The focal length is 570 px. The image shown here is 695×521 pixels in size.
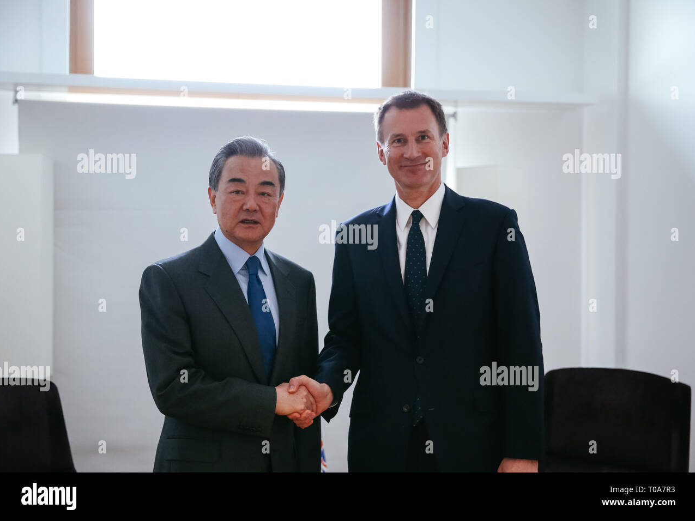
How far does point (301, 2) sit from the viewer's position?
11.3ft

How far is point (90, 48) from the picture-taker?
330 centimetres

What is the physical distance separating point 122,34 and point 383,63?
4.98ft

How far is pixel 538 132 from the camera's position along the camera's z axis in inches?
133

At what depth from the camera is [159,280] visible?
5.62 feet

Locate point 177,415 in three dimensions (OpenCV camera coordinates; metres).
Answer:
(-0.50, 0.46, 1.69)

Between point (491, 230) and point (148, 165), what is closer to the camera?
point (491, 230)

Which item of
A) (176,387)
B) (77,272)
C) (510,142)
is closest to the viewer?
(176,387)

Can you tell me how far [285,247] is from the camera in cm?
305

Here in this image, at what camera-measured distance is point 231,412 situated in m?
1.66

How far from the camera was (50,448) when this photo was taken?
2.45 metres

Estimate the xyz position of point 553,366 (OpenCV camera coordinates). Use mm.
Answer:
(1184, 611, 3307)

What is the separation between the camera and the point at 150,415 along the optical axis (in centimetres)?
296

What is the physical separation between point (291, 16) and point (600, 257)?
229cm

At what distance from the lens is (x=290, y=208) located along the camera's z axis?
10.00 ft

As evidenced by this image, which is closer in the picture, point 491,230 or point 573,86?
point 491,230

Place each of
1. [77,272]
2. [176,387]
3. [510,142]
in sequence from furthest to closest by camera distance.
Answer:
[510,142]
[77,272]
[176,387]

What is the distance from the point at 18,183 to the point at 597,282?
311cm

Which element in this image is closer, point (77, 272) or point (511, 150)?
point (77, 272)

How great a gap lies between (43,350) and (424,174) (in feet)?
6.98

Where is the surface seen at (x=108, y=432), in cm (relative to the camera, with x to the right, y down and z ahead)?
(-121, 87, 291)

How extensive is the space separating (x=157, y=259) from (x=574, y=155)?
93.3 inches

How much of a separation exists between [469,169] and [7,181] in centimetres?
235
